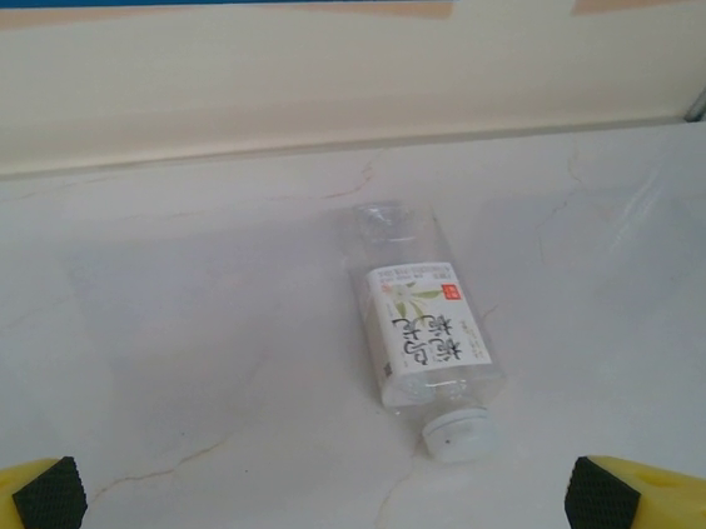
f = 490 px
the small white label depth value (cm):
30.2
the small white label lateral side relative to the gripper:
right
the bottle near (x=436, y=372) side relative to gripper (left/right):
right
